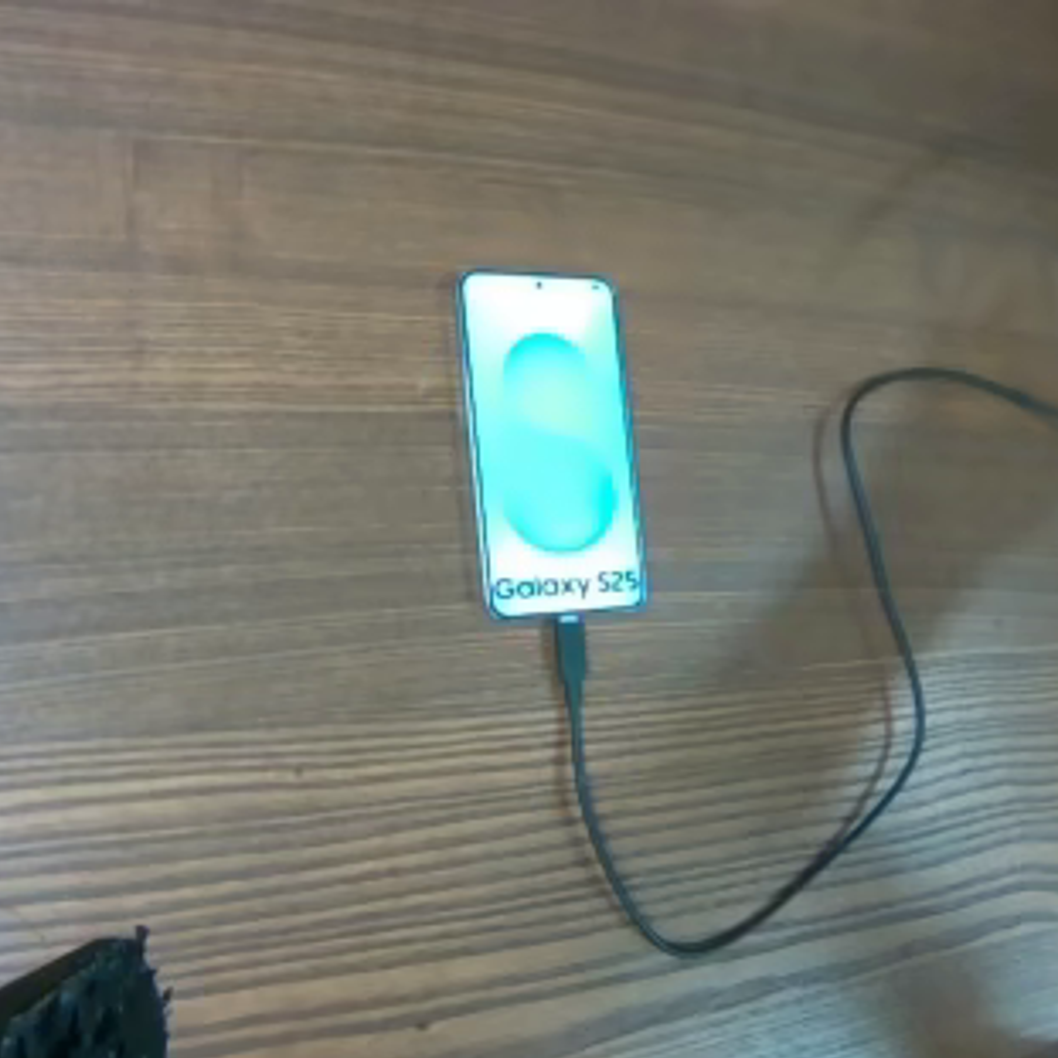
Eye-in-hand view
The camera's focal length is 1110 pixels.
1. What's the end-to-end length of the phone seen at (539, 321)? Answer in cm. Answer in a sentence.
The true length of the phone seen at (539, 321), not its pixel size, is 14.3 cm.
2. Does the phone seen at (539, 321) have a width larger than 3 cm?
Yes.
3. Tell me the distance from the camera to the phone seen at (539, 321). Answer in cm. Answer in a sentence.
The estimated depth of the phone seen at (539, 321) from the camera is 46.8 cm.
